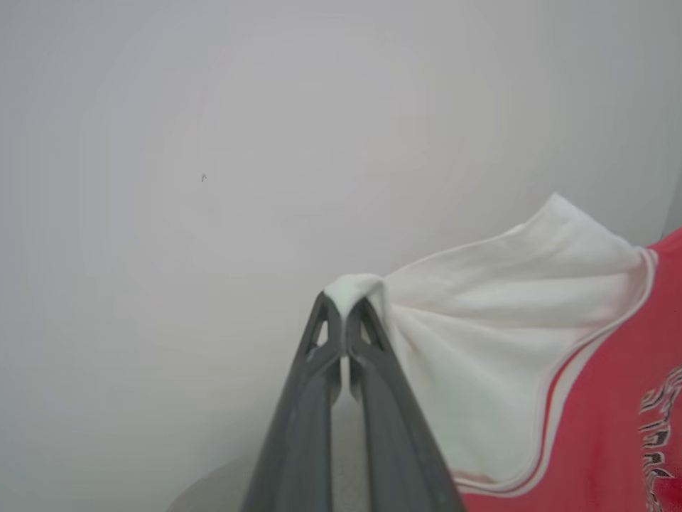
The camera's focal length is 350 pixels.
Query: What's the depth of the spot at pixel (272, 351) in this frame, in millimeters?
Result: The spot at pixel (272, 351) appears at a camera distance of 518 millimeters.
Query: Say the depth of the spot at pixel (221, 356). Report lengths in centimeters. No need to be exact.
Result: In camera coordinates, the spot at pixel (221, 356) has a depth of 50 centimeters.
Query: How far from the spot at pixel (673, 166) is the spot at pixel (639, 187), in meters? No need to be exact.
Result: The distance separating the spot at pixel (639, 187) and the spot at pixel (673, 166) is roughly 0.07 meters.
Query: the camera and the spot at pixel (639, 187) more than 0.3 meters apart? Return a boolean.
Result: true
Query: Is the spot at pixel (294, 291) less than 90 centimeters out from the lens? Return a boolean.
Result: true
